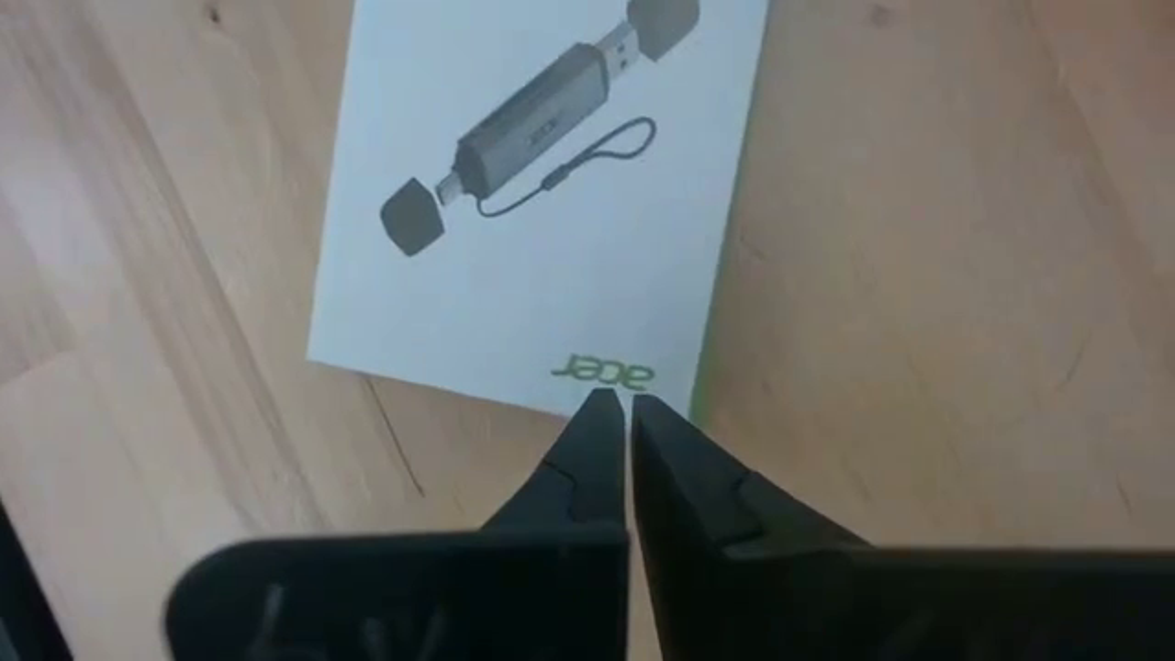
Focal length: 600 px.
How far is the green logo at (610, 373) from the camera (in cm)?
11.9
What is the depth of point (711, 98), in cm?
11.2
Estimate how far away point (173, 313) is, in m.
0.154
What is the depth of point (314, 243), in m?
0.146
